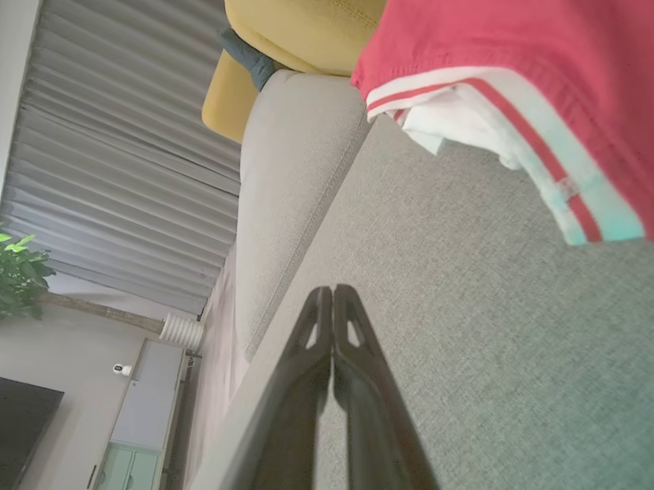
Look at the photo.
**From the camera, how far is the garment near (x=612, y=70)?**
0.10 metres

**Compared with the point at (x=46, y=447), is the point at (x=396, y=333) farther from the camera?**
no

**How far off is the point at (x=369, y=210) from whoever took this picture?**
0.30 metres

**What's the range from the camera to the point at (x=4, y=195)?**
3.46 metres

